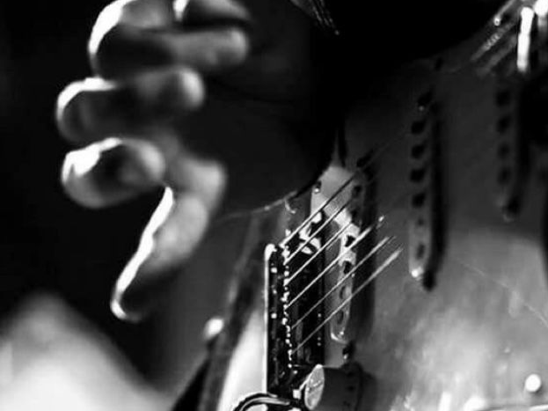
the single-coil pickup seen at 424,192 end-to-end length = 8 centimetres
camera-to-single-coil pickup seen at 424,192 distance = 75 centimetres
